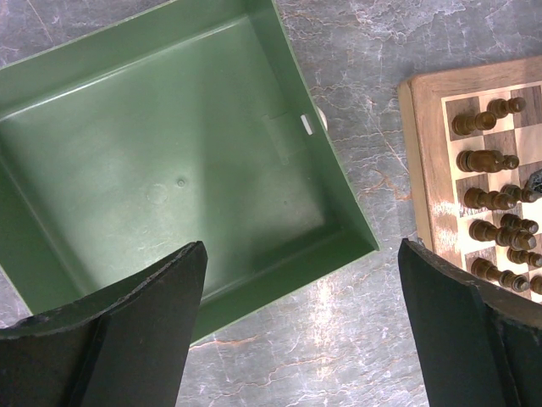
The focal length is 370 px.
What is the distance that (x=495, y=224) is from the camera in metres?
0.283

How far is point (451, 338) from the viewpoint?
9.2 cm

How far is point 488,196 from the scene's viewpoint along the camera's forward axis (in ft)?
0.874

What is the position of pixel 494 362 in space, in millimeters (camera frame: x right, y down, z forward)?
(46, 33, 70)

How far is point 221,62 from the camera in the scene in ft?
0.877

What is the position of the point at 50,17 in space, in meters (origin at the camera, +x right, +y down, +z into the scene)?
(-0.143, -0.122, 0.252)

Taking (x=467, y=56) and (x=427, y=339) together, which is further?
(x=467, y=56)

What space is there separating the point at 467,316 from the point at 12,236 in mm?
245

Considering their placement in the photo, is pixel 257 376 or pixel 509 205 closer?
pixel 509 205

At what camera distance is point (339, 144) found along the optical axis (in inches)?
11.21

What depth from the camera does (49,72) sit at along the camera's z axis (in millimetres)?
227

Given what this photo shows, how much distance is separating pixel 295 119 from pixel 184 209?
106 mm

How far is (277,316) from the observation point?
292 millimetres

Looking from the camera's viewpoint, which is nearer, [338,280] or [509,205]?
[509,205]

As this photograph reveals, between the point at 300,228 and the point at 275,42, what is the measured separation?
0.440ft

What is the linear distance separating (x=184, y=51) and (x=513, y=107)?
0.809 feet

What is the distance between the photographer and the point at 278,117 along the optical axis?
275 millimetres

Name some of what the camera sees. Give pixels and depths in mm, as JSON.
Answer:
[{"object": "green tray", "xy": [153, 161], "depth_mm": 268}]
